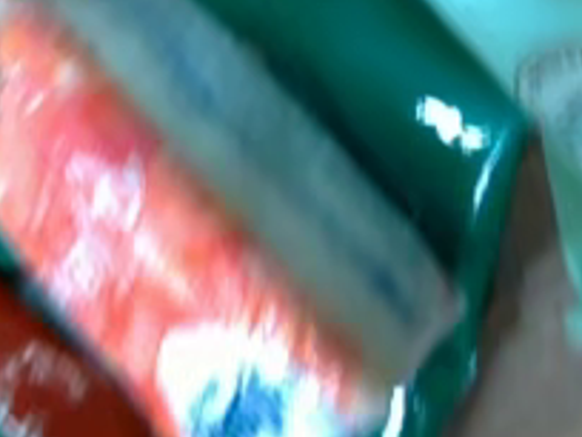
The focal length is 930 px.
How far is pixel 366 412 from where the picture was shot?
0.11 m

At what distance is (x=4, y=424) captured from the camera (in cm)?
19.8

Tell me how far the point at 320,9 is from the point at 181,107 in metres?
0.02

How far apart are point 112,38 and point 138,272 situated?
0.03 m

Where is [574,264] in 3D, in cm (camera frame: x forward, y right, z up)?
(9.3, 2.8, -0.4)

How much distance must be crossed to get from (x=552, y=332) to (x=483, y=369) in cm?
1.6

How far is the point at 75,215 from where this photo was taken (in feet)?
0.42

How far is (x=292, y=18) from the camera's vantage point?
4.88 inches

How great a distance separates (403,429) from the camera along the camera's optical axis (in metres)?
0.15

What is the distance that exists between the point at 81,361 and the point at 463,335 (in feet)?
0.30

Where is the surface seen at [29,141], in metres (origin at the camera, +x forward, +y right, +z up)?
(0.125, -0.035, 0.011)

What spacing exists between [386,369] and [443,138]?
0.03 m

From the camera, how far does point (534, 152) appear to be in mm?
128

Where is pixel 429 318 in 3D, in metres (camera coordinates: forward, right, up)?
(0.119, 0.018, -0.012)

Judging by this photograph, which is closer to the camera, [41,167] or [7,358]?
[41,167]

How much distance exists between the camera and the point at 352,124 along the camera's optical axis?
124 mm

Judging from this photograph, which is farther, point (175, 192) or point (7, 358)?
point (7, 358)

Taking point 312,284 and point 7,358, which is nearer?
point 312,284

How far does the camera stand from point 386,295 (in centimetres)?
11.7

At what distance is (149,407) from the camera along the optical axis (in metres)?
0.14

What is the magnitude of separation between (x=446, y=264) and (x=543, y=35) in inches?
2.01
